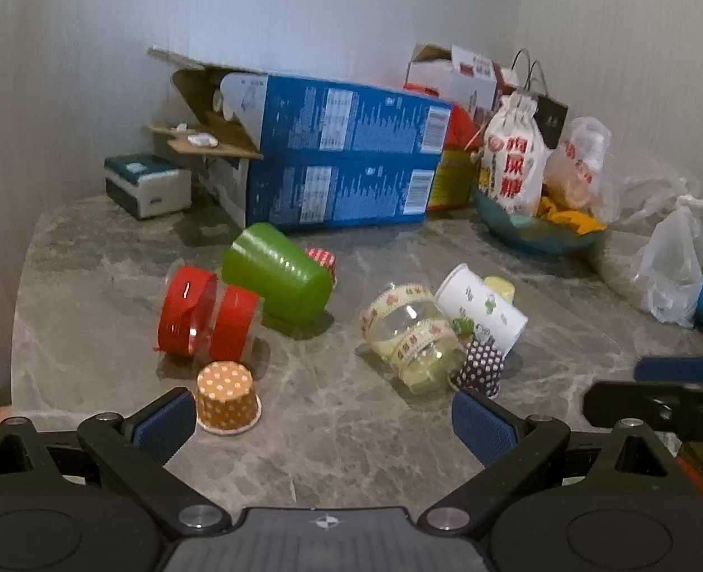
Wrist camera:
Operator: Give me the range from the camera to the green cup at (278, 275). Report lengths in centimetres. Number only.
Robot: 33.9
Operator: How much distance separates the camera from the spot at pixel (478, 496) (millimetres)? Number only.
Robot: 65
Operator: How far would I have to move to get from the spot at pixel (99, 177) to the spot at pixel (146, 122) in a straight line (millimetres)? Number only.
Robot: 116
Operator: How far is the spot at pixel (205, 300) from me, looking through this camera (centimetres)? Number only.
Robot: 27.7
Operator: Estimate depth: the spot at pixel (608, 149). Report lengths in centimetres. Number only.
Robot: 53.0
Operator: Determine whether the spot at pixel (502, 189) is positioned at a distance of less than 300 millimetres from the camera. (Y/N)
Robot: N
